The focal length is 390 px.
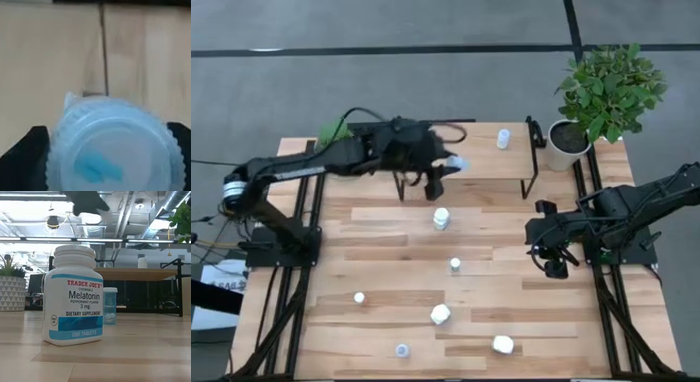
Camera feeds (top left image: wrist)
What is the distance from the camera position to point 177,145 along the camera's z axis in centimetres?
9.1

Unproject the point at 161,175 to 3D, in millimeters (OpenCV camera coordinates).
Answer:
(14, 18, 87)

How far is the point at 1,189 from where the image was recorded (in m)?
0.069

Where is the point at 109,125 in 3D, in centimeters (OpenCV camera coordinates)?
(0.3, 0.6, 8.5)

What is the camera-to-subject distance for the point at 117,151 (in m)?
0.086

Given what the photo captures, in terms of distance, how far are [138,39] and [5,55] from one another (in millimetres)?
255

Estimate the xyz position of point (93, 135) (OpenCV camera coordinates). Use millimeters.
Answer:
(-1, 9, 85)

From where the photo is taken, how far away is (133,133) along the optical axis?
0.086 meters

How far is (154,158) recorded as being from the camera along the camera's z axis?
8.7 centimetres

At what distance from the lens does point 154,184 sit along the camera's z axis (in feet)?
0.286

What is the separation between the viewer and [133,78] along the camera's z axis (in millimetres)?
508

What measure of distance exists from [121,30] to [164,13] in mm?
70

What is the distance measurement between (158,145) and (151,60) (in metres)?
0.445

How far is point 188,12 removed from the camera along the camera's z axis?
57.7 centimetres

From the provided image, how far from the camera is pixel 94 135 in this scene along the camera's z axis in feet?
0.279
